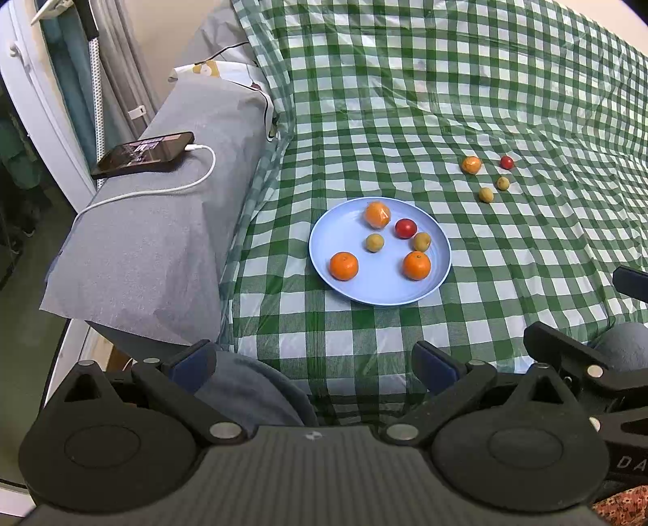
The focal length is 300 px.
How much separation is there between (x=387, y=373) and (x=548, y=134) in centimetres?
78.0

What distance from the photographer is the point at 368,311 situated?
1.200 feet

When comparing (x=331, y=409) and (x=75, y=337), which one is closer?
(x=331, y=409)

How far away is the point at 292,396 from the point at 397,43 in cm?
74.1

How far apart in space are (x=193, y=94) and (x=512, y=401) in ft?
1.927

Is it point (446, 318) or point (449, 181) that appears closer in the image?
point (446, 318)

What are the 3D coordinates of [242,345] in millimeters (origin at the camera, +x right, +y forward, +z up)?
(-91, 354, -93)

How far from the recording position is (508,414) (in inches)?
2.25

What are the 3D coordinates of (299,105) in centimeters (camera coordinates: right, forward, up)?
(-3.9, 63.5, 38.5)

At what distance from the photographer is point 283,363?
342 millimetres

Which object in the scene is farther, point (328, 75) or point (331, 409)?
point (328, 75)

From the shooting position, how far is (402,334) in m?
0.345

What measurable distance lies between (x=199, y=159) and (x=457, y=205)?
41.5 centimetres

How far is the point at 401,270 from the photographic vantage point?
39.5cm

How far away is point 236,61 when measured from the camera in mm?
558

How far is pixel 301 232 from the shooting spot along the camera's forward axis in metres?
0.432

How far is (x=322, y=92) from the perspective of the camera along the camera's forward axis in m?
0.619
